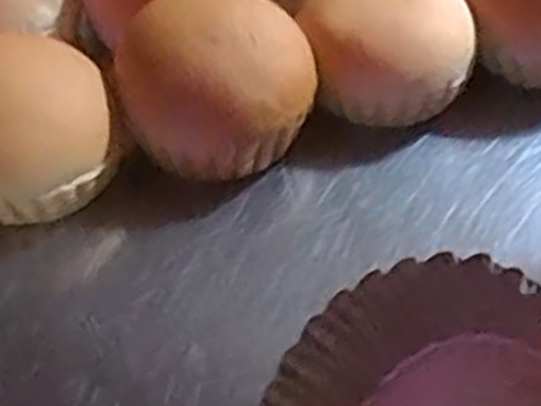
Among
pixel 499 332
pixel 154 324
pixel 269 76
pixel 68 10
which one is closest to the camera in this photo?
pixel 499 332

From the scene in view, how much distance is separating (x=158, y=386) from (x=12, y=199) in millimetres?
105

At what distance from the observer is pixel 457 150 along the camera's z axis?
1.402 feet

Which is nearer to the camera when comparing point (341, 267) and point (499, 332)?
point (499, 332)

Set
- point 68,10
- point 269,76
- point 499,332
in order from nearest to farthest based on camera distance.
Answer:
point 499,332 < point 269,76 < point 68,10

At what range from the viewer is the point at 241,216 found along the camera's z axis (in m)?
0.396

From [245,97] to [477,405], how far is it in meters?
0.187

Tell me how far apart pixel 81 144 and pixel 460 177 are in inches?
6.75

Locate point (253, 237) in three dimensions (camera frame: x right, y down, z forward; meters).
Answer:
(-0.008, 0.015, 0.388)

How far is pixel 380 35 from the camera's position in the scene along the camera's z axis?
419 mm

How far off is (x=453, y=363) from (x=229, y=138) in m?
0.171

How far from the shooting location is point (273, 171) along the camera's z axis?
16.37 inches

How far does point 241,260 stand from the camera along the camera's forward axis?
37.9 centimetres

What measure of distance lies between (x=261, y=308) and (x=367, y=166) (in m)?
0.096

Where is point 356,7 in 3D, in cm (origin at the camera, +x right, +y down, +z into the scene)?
(4.1, -9.4, 43.3)

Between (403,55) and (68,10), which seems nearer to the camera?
(403,55)

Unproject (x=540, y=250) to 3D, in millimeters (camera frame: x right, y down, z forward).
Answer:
(113, 20, 380)

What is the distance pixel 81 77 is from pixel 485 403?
0.240 meters

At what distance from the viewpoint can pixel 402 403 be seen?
255 millimetres

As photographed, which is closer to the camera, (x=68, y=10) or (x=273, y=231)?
(x=273, y=231)

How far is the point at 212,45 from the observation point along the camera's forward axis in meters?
0.388

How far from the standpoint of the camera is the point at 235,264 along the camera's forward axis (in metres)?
0.378

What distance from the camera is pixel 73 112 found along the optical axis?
39.2 cm
